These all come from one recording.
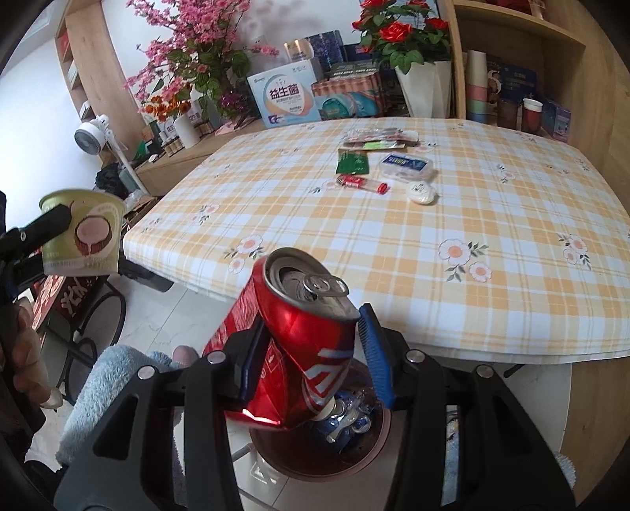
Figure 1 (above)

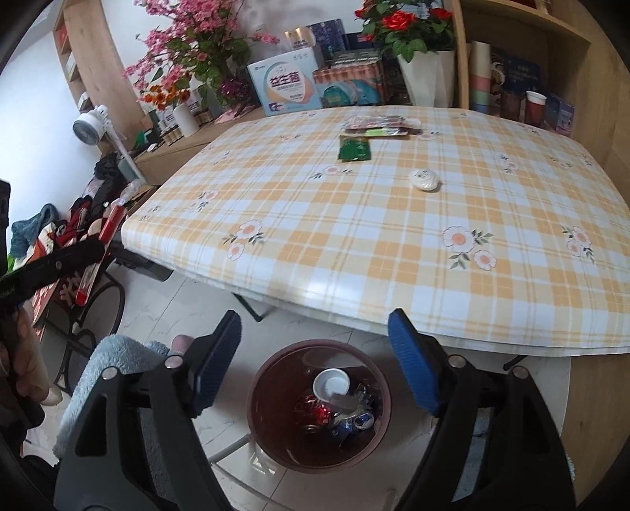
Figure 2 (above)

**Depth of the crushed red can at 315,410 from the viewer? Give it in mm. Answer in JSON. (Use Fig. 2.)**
{"result_mm": 500}

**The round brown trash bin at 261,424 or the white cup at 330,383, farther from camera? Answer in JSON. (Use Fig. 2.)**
{"result": "white cup"}

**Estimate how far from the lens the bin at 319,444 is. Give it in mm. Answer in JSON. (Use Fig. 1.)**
{"result_mm": 460}

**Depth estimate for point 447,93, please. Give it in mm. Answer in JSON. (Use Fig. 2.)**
{"result_mm": 495}

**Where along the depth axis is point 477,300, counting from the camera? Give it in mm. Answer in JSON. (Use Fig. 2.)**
{"result_mm": 188}

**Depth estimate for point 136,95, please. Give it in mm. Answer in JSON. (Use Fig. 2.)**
{"result_mm": 1279}

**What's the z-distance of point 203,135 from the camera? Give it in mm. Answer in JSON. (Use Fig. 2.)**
{"result_mm": 997}

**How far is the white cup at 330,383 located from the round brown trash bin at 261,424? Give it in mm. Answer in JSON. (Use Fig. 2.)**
{"result_mm": 210}

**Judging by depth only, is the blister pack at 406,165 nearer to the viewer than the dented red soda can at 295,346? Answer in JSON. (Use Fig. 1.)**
{"result": false}

